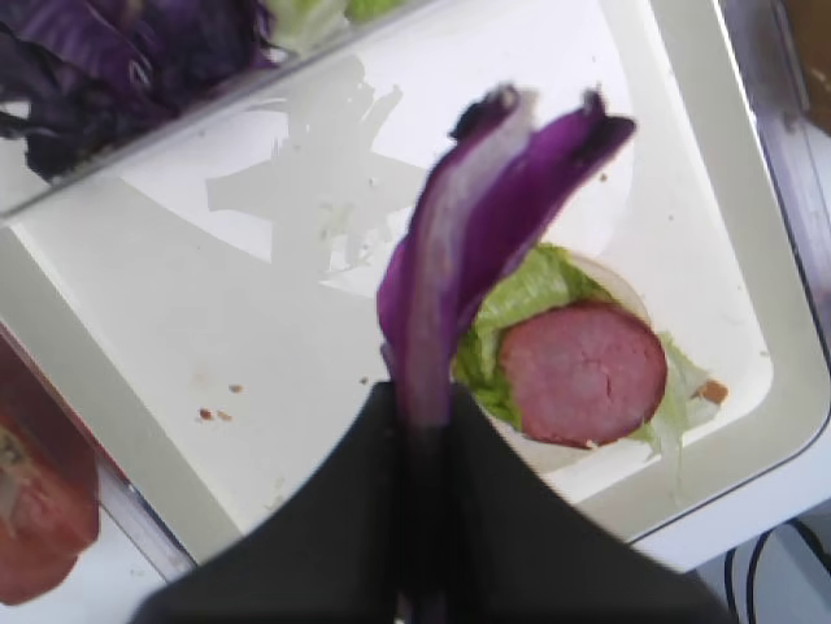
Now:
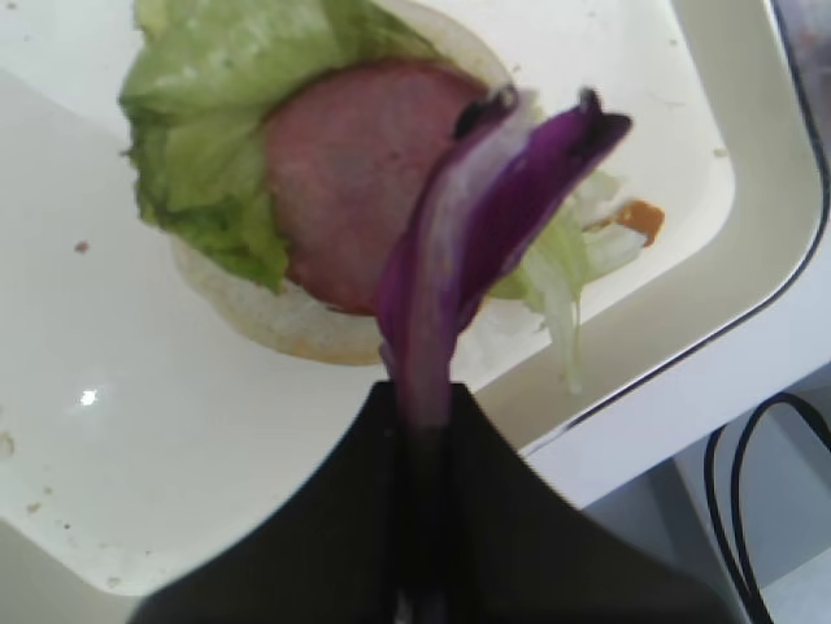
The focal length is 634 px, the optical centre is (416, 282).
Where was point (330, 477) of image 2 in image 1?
on the gripper
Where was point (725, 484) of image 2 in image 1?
[742, 590]
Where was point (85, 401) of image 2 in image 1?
hidden
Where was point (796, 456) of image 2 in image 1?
[799, 573]
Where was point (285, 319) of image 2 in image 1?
hidden
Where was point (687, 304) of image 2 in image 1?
[740, 451]
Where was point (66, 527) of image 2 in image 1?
hidden
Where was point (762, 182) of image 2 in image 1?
[792, 376]
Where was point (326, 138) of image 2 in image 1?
[545, 340]
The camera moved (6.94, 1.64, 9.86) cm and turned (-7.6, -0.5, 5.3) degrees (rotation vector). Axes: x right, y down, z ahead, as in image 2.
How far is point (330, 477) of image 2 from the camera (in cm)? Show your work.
Same point in image 1: it moves with the camera, so can't triangulate
Depth ≈ 8.3 cm
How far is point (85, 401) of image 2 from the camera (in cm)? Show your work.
Same point in image 1: hidden, so can't triangulate
Depth ≈ 18.0 cm
